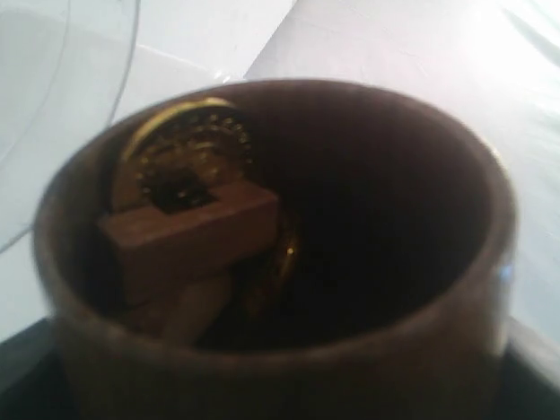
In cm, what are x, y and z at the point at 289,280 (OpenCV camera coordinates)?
(0.2, 1.6, 10.2)

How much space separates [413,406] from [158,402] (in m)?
0.032

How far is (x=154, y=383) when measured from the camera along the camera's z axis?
0.056 metres

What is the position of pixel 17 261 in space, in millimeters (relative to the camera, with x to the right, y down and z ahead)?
(-202, 39, 346)

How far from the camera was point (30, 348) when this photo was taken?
7.0 cm

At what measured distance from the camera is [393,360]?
0.182ft

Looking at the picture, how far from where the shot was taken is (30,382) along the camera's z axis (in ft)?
0.213

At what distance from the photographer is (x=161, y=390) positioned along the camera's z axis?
2.20 inches

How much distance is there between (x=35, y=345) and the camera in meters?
0.071

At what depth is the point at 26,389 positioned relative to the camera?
0.212ft

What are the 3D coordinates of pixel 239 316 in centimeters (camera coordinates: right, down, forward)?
(-0.8, 2.1, 8.9)

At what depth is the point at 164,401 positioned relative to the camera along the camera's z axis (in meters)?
0.056

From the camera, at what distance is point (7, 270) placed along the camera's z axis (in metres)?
0.339
